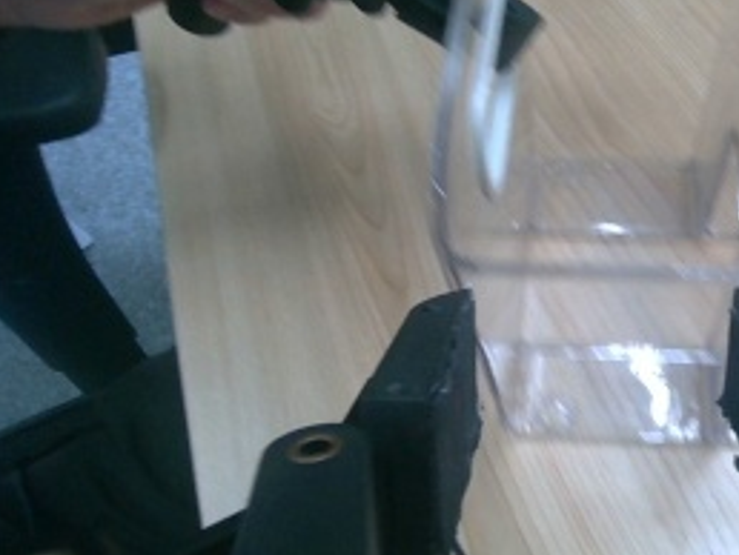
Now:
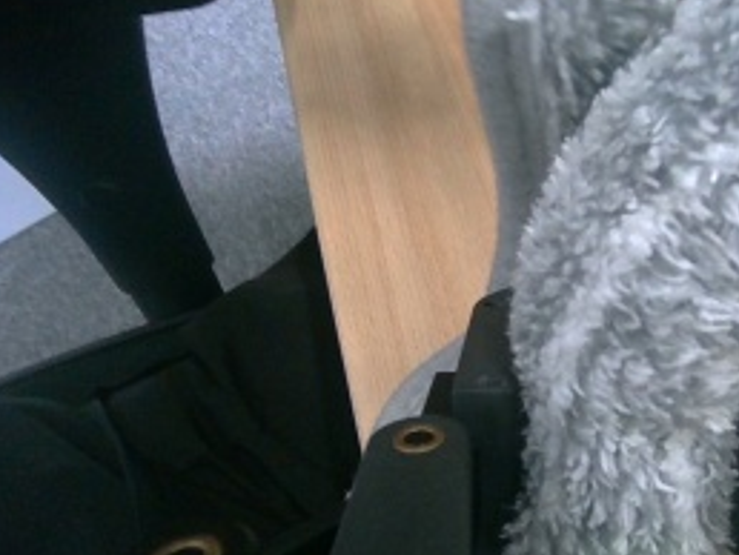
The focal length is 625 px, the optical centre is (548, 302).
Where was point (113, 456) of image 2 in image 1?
[21, 516]
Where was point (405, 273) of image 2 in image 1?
[241, 345]
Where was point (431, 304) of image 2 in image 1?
[260, 369]
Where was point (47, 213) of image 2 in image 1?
hidden
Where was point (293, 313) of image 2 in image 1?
hidden
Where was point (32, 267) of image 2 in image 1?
out of view
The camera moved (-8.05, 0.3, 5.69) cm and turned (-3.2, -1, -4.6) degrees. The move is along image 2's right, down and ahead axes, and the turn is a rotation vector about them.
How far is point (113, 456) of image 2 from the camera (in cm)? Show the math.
Match in image 1: (21, 516)
Lens distortion: small
Without the rotation = (21, 516) rotated by (3.2, 1, 4.6) degrees = (34, 434)
Shift in x = 34 - 113 = -79 px
Pixels from centre = 34 - 548 = -514 px
Depth = (focal length * move right - pixels from centre * move ahead) / shift = (625 * (-8.05) - (-514) * 5.69) / (-79) = (-5031.25 - (-2924.66)) / (-79) = -2106.59 / (-79) = 26.7 cm
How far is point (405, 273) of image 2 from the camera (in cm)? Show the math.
Match in image 1: (241, 345)
Lens distortion: small
Without the rotation = (241, 345) rotated by (3.2, 1, 4.6) degrees = (254, 286)
Shift in x = 254 - 405 = -151 px
Pixels from centre = 254 - 548 = -294 px
Depth = (focal length * move right - pixels from centre * move ahead) / shift = (625 * (-8.05) - (-294) * 5.69) / (-151) = (-5031.25 - (-1672.86)) / (-151) = -3358.39 / (-151) = 22.2 cm
